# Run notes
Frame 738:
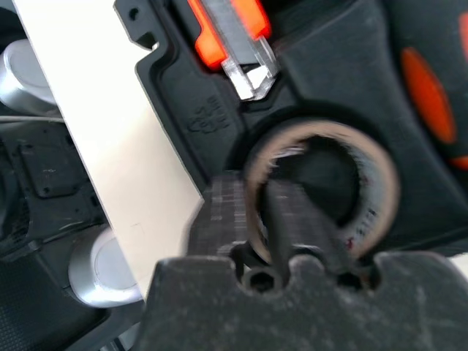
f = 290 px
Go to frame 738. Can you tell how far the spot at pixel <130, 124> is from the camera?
The spot at pixel <130, 124> sits about 153 mm away.
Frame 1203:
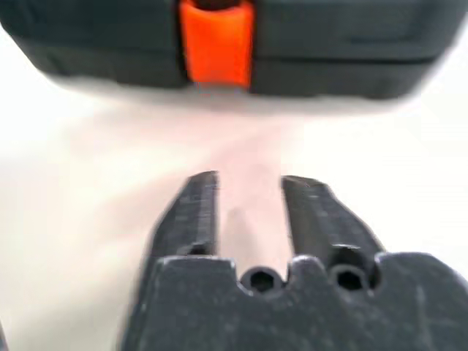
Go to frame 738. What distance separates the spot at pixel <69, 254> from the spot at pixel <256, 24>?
Best guess: 303 mm.
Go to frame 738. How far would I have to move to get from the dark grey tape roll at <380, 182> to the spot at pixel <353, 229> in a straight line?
Straight line: 19 mm.
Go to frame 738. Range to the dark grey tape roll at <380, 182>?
It's about 96 mm away.
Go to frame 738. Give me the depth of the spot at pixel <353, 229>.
Close to 101 mm.
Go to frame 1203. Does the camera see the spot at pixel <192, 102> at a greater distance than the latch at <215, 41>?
Yep
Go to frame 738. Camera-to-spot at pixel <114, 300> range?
The depth is 293 mm.
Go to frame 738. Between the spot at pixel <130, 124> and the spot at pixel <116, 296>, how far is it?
roughly 214 mm
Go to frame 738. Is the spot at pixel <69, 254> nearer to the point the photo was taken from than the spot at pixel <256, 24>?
Nope
